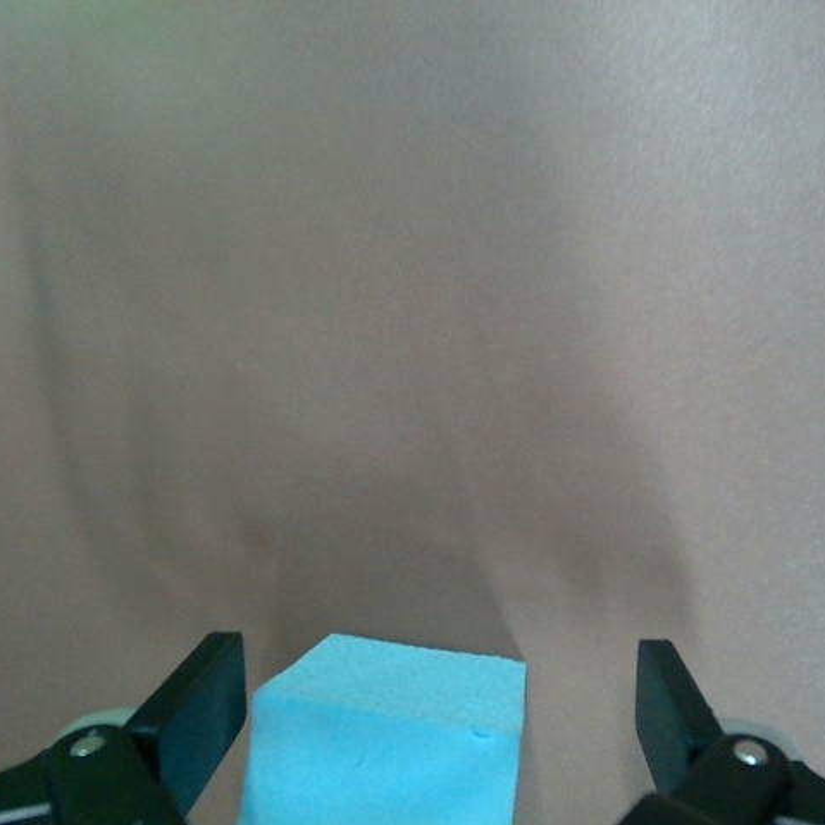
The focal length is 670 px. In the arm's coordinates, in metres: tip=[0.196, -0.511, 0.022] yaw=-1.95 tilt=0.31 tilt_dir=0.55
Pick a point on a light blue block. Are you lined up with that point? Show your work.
Light blue block: pixel (391, 732)
Going straight down, the gripper lands at: (442, 673)
Gap right in the image ~ -0.003 m
Gap up in the image ~ -0.006 m
Image right, in the arm's axes = (cos(yaw), sin(yaw)) = (cos(-1.95), sin(-1.95)) = (-0.370, -0.929)
Image up, in the arm's axes = (-sin(yaw), cos(yaw)) = (0.929, -0.370)
Move = gap right * image right + gap up * image up = -0.003 * (-0.370, -0.929) + (-0.006) * (0.929, -0.370) = (-0.004, 0.005) m
New position = tip + move = (0.196, -0.511) + (-0.004, 0.005) = (0.192, -0.506) m
Length of the move = sqrt((-0.004)**2 + 0.005**2) = 0.006 m
Lined up (within 0.02 m)? 0.006 < 0.02, so yes
